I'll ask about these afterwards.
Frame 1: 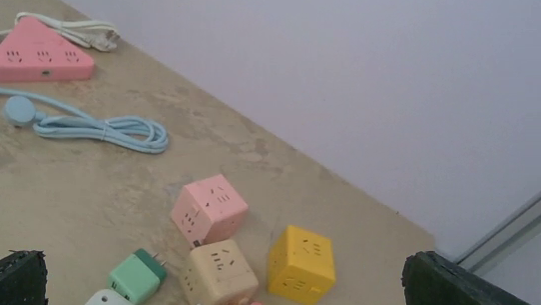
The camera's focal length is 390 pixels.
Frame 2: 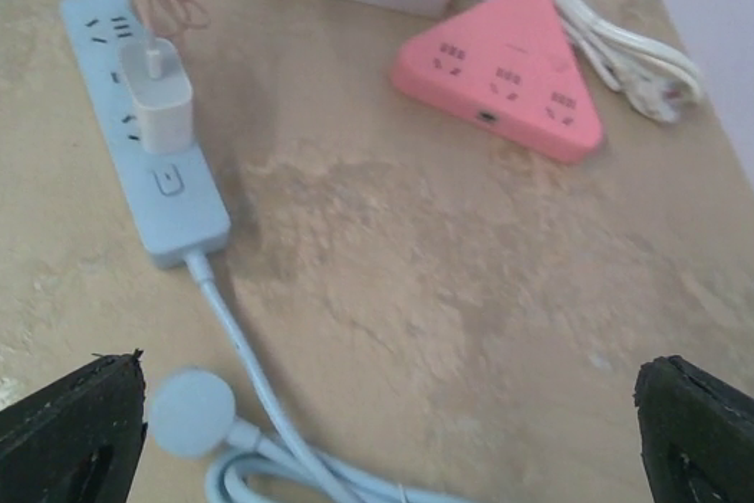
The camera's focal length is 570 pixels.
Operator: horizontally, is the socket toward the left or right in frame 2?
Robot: Right.
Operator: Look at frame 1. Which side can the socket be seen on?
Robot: Left.
